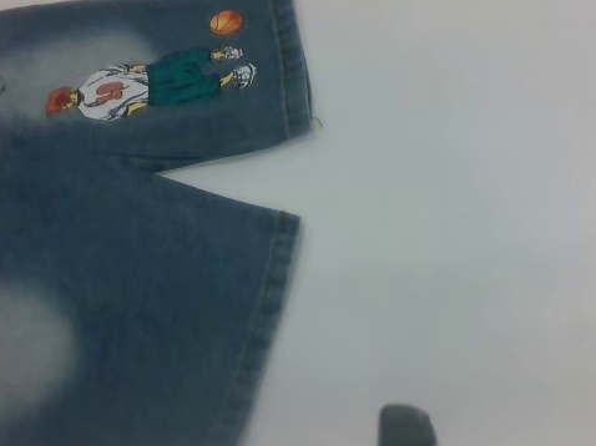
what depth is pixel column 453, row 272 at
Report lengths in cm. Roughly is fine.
48 centimeters.
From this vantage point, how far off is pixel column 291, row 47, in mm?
607 millimeters.
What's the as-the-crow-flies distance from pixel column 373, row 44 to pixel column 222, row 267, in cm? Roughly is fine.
22 centimeters.
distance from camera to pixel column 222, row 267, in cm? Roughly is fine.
51 centimeters.
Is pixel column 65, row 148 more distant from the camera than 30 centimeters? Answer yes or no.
Yes.
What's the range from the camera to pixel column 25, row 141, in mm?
592 millimeters.
